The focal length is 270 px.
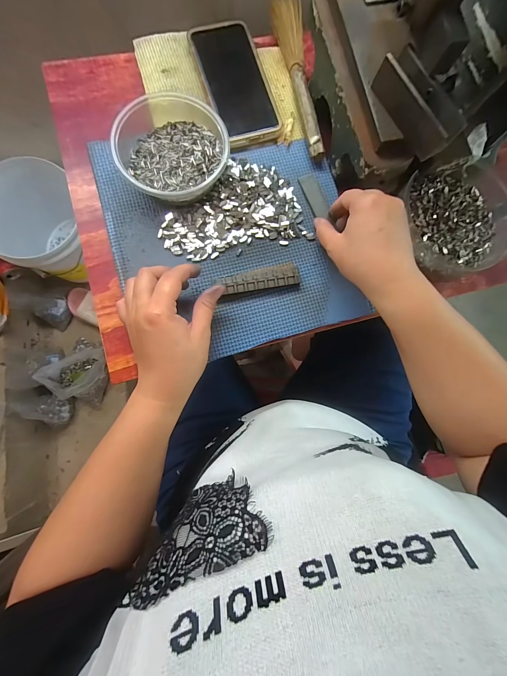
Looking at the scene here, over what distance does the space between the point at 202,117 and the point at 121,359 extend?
277 millimetres

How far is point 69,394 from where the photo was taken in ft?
2.59

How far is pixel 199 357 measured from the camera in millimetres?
258

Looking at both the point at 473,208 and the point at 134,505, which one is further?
the point at 473,208

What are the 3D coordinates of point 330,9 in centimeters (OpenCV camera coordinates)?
(8.0, -34.1, 28.3)

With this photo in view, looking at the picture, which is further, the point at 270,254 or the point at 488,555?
the point at 270,254

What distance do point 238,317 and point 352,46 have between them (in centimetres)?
29.5

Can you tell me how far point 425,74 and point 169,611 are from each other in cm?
44.3

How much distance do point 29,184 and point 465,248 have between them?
1.02 m

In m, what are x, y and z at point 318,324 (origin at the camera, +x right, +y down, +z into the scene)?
(0.075, -0.016, 0.315)

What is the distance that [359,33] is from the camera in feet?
0.91

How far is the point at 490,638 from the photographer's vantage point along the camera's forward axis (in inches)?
5.01

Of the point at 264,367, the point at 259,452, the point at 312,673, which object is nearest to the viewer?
the point at 312,673

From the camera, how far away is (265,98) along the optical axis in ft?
1.09

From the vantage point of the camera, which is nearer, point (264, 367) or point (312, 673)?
point (312, 673)

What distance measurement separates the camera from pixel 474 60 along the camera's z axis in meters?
0.28

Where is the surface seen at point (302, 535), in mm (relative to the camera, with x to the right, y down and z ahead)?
(32, 128, 176)

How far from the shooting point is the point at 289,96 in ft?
1.15

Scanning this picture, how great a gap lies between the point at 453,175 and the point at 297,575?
1.489ft

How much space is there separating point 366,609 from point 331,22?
495 millimetres

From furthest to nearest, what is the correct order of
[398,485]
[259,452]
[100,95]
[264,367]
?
[264,367]
[100,95]
[259,452]
[398,485]

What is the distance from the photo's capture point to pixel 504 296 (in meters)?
1.30

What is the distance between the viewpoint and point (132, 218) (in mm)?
310
